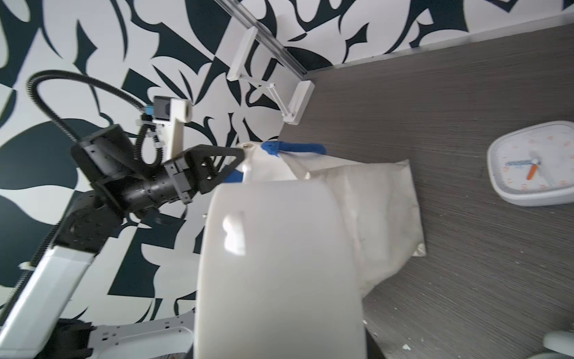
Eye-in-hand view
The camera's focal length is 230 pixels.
range pixel (81, 274) to pixel (419, 5) (inches): 29.7
range pixel (446, 268) to pixel (257, 8) (inches): 30.5
range pixel (152, 185) to pixel (472, 23) (inches): 25.4
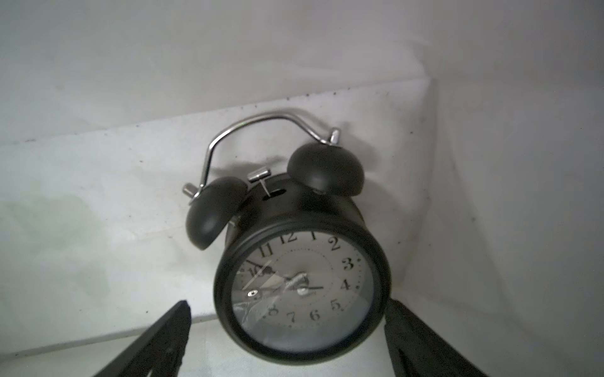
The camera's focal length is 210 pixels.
range pixel (393, 357) to pixel (188, 314) (inches): 3.5
range pixel (177, 357) to pixel (69, 250) (inches): 3.7
range pixel (112, 258) to pixel (149, 358) (inches): 3.2
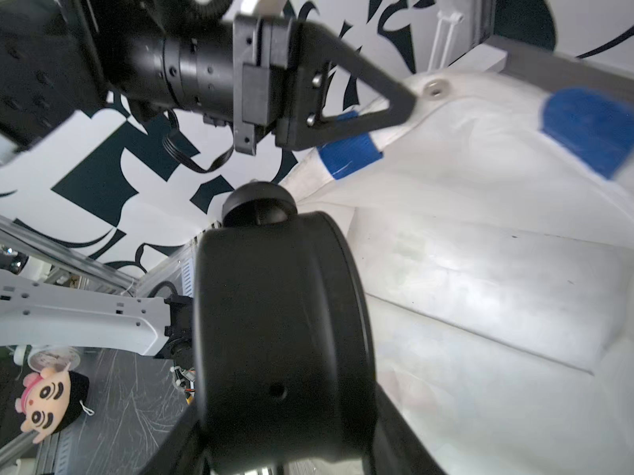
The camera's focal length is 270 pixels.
range pixel (401, 295) to pixel (130, 136) (inches): 21.1
range pixel (103, 179) to pixel (149, 108) (inches): 17.8
range pixel (118, 256) to pixel (343, 396) (inches): 30.2
